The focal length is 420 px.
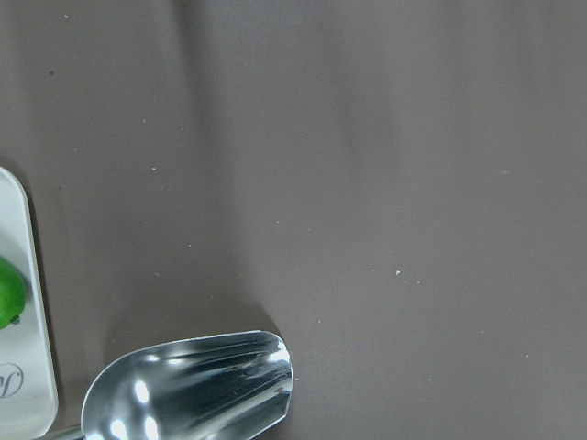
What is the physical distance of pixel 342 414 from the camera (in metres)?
0.332

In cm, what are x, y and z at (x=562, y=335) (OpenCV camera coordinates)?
(20.7, 9.1, 32.6)

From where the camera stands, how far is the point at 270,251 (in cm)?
32.5

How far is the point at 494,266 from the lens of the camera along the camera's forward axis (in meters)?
0.323

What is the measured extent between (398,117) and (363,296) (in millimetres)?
138

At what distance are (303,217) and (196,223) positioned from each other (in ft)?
0.267

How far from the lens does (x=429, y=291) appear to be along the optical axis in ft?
1.066

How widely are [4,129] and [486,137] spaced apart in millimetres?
365

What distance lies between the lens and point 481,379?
0.329 metres

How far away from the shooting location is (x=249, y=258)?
0.325m

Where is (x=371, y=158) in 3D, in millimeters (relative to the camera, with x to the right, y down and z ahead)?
(57, -46, 319)

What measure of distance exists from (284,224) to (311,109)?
0.088 meters

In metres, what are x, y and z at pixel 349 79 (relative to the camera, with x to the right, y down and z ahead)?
(0.041, -0.104, 0.315)

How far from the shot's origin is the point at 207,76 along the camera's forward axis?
1.040 feet

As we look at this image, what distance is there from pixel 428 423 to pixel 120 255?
273 mm

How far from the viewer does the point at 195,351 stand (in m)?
0.310

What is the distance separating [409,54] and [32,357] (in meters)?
0.371

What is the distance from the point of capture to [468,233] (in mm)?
322
